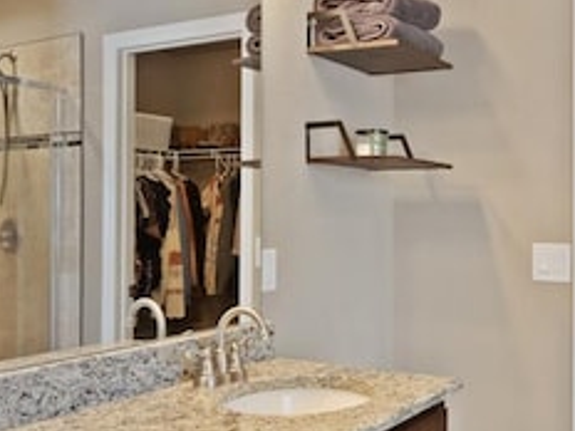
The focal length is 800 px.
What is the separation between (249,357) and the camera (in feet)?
7.06

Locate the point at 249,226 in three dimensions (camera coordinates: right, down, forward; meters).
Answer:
(-0.10, 0.03, 2.17)

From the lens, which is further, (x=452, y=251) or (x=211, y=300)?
(x=452, y=251)

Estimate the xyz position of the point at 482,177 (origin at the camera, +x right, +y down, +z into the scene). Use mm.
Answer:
(654, -128, 2628)

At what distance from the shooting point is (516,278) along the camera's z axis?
2557mm

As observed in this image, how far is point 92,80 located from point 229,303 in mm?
688

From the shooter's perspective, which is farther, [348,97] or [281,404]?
[348,97]

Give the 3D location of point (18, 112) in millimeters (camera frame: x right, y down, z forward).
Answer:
(-530, -203, 1621)

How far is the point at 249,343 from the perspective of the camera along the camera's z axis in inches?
84.3

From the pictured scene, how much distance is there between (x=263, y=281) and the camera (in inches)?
86.8

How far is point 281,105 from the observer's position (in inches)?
88.6

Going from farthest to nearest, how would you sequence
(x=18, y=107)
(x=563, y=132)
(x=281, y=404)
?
(x=563, y=132)
(x=281, y=404)
(x=18, y=107)

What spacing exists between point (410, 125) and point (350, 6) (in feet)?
2.08

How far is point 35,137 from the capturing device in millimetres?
1648

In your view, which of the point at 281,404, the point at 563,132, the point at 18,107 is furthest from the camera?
the point at 563,132

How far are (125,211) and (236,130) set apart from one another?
433mm

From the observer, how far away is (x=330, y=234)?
8.08ft

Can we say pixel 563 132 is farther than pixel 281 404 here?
Yes

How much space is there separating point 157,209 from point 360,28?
0.80 metres

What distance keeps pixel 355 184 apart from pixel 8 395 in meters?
1.38

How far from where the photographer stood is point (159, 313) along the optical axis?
1906 millimetres

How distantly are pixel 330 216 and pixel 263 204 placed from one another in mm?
329

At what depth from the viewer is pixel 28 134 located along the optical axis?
5.36ft
